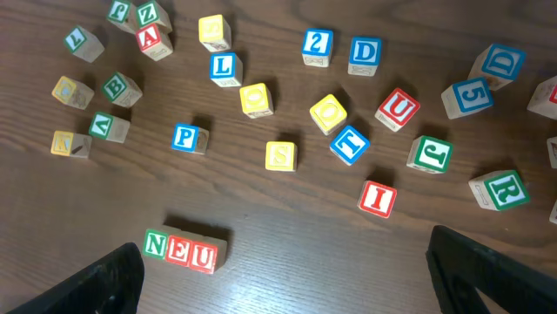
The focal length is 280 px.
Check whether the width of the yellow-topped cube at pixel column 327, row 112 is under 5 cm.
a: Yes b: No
a
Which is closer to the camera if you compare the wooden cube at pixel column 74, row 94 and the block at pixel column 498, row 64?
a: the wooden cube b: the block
b
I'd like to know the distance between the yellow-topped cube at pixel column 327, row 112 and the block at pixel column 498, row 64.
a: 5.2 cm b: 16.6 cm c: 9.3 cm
b
